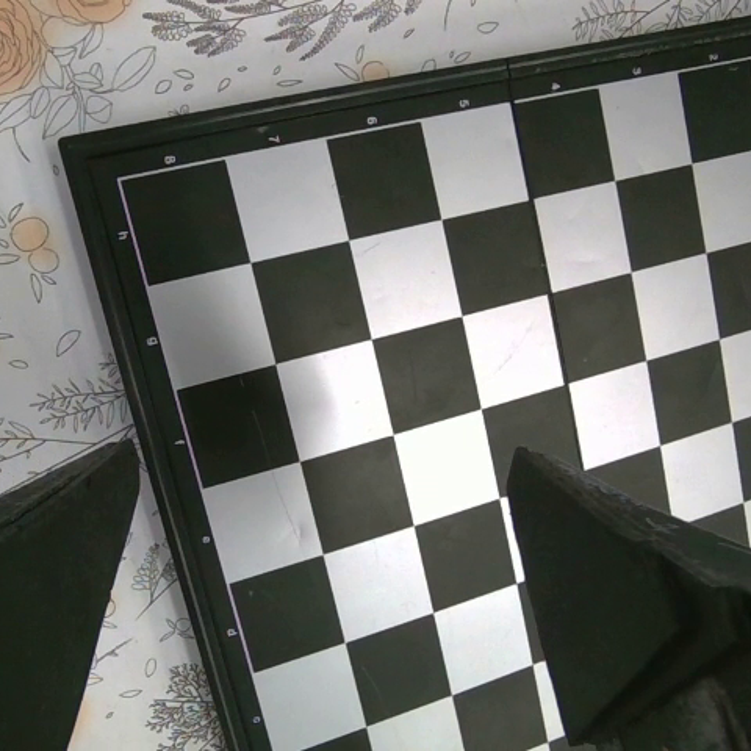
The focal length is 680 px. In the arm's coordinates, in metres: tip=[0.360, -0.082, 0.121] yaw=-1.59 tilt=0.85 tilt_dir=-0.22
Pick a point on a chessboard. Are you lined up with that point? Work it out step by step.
Chessboard: at (534, 258)
Spot straight below the gripper: (266, 425)
Error right in the picture ≈ 0.100 m
Error up in the picture ≈ 0.061 m
Picture right, in the arm's axes = (cos(yaw), sin(yaw)) = (cos(-1.59), sin(-1.59)) = (-0.019, -1.000)
Picture up, in the arm's axes = (-sin(yaw), cos(yaw)) = (1.000, -0.019)
Move = error right * picture right + error up * picture up = 0.100 * (-0.019, -1.000) + 0.061 * (1.000, -0.019) = (0.059, -0.101) m
Target = tip + move = (0.360, -0.082) + (0.059, -0.101) = (0.419, -0.183) m
Distance to move = sqrt(0.059^2 + (-0.101)^2) = 0.117 m
Lined up (within 0.02 m)? 0.117 >= 0.02, so no
